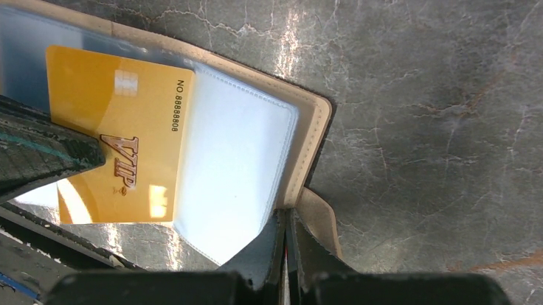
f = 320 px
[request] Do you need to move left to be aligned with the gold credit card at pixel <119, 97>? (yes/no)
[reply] yes
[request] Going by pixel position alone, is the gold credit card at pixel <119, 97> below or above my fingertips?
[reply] Above.
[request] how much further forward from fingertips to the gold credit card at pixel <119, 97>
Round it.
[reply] 3cm forward.
